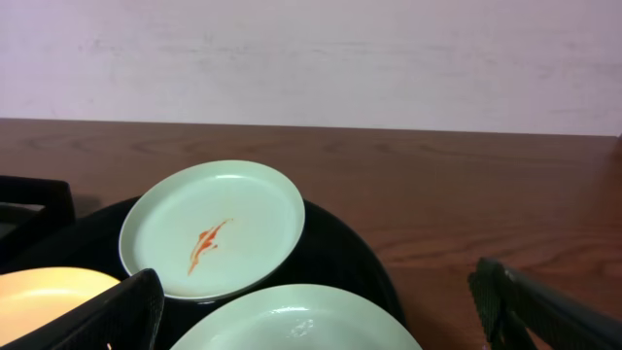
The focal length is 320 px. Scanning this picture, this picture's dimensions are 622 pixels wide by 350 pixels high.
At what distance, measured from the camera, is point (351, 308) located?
24.3 centimetres

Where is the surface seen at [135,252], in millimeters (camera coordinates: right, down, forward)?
(-165, 75, 300)

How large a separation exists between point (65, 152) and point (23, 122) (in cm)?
20.1

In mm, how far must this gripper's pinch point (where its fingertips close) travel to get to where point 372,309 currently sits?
164

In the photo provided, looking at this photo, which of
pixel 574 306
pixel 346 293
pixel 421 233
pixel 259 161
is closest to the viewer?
pixel 574 306

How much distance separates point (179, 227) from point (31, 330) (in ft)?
0.444

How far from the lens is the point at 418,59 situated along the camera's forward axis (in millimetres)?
538

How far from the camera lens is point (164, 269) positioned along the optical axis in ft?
0.956

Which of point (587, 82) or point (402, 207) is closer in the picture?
point (402, 207)

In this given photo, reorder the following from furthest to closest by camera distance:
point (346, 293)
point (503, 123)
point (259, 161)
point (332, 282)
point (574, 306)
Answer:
point (503, 123) > point (259, 161) > point (332, 282) > point (346, 293) > point (574, 306)

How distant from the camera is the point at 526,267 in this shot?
31.6 centimetres

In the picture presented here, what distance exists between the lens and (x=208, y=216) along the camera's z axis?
1.131 feet

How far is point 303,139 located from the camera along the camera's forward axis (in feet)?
1.855

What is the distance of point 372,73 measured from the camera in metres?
0.553

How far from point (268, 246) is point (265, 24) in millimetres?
378

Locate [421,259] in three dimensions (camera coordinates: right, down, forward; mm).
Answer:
(117, 88, 325)

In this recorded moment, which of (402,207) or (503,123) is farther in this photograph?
(503,123)

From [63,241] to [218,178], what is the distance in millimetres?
166

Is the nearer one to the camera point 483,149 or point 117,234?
point 117,234

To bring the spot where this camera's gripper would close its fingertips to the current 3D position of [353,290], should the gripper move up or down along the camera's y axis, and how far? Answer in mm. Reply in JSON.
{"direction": "down", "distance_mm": 70}

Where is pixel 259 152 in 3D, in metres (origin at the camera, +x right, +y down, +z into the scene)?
(-0.079, -0.035, 0.521)

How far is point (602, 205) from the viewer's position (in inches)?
16.13

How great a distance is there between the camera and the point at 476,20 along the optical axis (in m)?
0.505

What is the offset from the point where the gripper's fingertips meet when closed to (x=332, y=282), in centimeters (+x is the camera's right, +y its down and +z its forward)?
(2.3, 6.6, 19.7)

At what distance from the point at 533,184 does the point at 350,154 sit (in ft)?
0.882

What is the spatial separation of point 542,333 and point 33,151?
0.670m

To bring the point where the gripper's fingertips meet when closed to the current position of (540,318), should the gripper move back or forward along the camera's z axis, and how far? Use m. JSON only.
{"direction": "back", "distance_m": 0.027}
